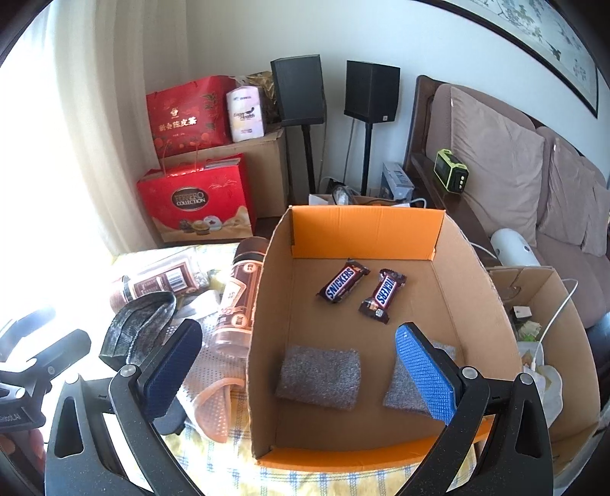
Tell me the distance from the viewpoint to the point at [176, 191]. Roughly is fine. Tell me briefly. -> Its depth is about 57 cm.
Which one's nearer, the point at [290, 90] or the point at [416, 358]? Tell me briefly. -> The point at [416, 358] is closer.
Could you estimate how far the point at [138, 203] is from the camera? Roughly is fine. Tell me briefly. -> That's 54 cm.
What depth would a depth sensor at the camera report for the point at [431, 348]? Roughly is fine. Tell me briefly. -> Maybe 8 cm.
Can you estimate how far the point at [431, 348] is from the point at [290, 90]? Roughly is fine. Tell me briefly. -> My estimate is 70 cm.
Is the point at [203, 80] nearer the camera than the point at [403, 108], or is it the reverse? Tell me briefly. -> Closer: the point at [203, 80]
